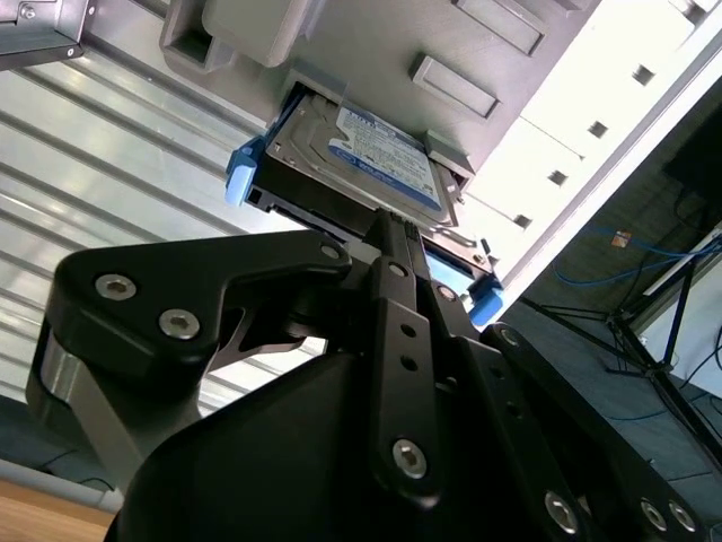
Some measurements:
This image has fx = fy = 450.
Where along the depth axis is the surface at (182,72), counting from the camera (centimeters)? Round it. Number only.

28

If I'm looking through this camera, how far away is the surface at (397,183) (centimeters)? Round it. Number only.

20

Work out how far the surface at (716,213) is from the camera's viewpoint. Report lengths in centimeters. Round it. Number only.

115

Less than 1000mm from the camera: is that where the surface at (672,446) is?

no

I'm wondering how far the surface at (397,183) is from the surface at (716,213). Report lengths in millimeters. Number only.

1325

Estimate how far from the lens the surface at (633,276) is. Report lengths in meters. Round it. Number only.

1.27

